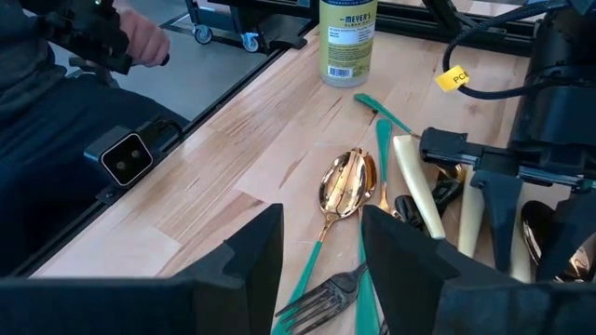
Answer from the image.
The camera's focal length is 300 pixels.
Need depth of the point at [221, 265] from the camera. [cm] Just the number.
6.3
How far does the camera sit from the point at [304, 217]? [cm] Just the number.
28.0
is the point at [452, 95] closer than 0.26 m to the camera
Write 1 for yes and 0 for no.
0
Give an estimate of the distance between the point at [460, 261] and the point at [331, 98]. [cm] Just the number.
35.1
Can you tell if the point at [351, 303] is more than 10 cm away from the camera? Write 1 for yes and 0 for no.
1
